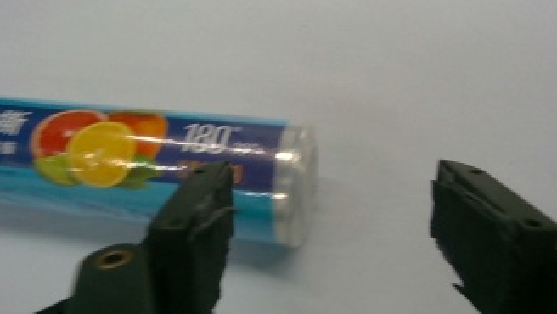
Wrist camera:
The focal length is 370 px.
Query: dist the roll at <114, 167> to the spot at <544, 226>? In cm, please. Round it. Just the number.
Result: 16
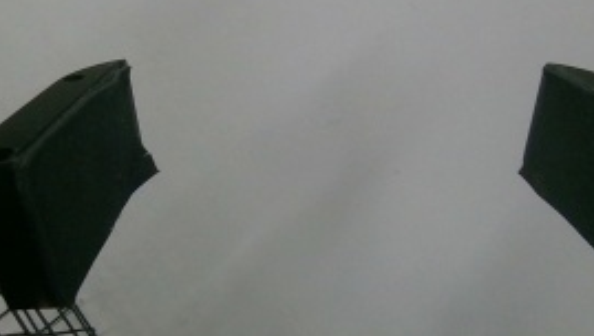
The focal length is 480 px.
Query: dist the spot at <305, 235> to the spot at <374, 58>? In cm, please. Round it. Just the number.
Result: 8
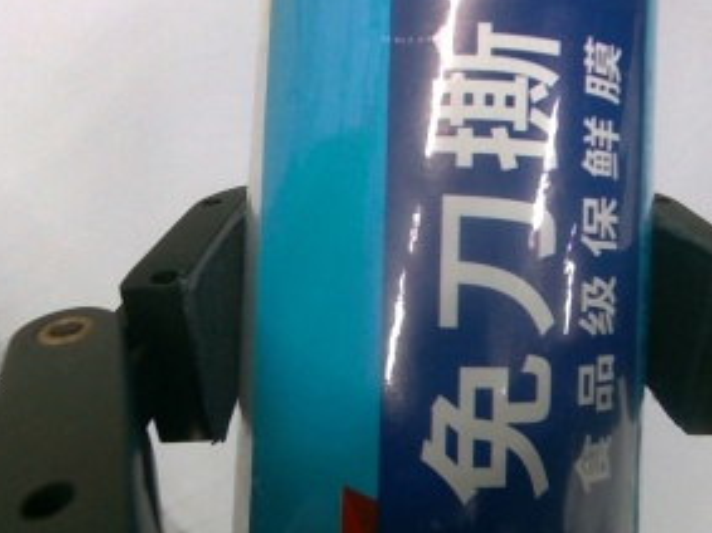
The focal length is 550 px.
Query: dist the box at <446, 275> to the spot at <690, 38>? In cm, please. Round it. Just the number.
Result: 30
